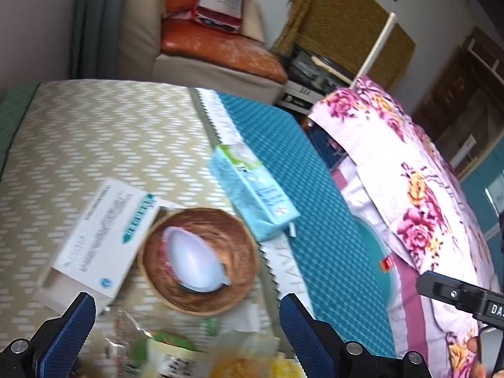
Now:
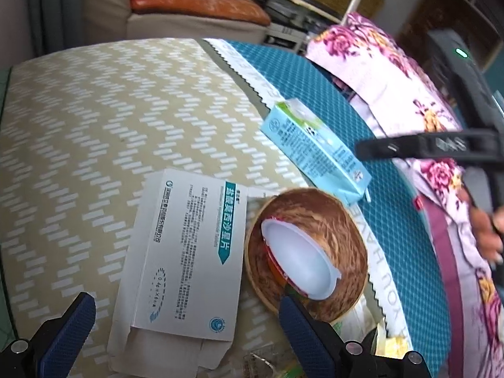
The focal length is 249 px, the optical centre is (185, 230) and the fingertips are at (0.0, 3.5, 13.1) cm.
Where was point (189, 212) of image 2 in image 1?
[113, 207]
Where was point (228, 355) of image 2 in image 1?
[109, 309]
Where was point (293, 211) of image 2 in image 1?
[202, 226]
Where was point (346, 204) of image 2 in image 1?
[262, 232]
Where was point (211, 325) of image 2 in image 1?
[101, 281]
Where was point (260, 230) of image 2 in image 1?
[165, 232]
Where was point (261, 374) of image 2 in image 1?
[129, 330]
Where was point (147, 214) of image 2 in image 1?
[92, 206]
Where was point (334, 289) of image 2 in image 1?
[219, 293]
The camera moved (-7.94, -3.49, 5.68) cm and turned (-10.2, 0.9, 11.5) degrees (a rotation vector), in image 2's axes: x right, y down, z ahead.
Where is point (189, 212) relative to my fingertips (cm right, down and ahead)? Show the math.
In image 1: (113, 207)
Lens distortion: small
Corrected for the turn = (113, 207) rotated by (10.2, -0.9, -11.5) degrees = (99, 177)
Disparity in x = 99 - 189 = -90 px
Pixels from centre = 99 - 185 = -86 px
Depth = (focal length × move right - pixels from centre × move ahead) / disparity = (249 × (-7.94) - (-86) × 5.68) / (-90) = (-1977.06 - (-488.48)) / (-90) = -1488.58 / (-90) = 16.5 cm
Right of the camera = (x - centre x) × depth / focal length = (189 - 185) × 16.5 / 249 = 0.3 cm
Down from the camera = (y - centre y) × depth / focal length = (212 - 230) × 16.5 / 249 = -1.2 cm
From the fingertips = (right, down, depth) - fingertips = (0.3, -1.2, 16.5) - (0.0, 3.5, 13.1) = (0.3, -4.7, 3.4) cm
Would closing now pinch that exact spot? no
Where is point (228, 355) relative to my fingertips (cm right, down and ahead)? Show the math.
In image 1: (109, 309)
Lens distortion: too large to triangulate
Estimated depth ≈ 15.1 cm
Right of the camera ≈ 2.9 cm
Down from the camera ≈ 8.4 cm
From the fingertips = (right, down, depth) - fingertips = (2.9, 8.4, 15.1) - (0.0, 3.5, 13.1) = (2.9, 4.9, 2.0) cm
Would closing now pinch that exact spot? no
